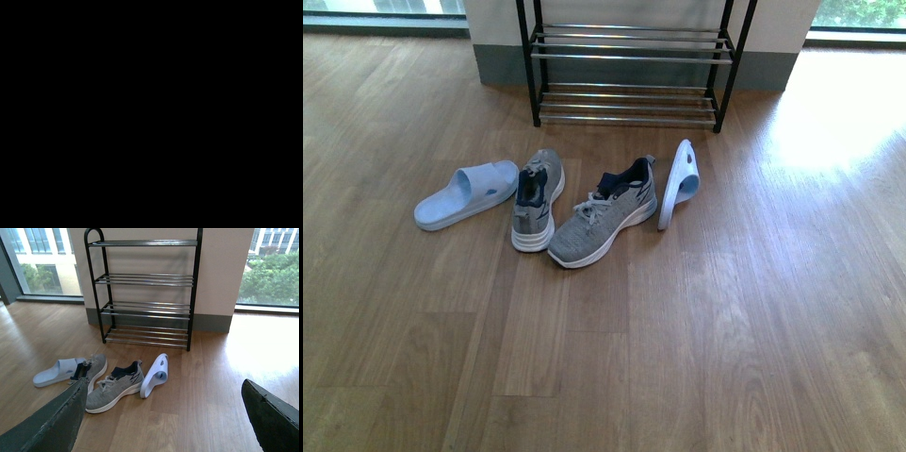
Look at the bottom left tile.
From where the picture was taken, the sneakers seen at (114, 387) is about 0.733 meters away.
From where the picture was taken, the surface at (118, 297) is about 1.146 meters away.
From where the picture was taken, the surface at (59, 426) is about 0.072 meters away.
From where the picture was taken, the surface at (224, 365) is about 0.908 meters away.
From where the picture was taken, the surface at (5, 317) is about 1.426 meters away.
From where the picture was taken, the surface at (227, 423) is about 0.656 meters away.
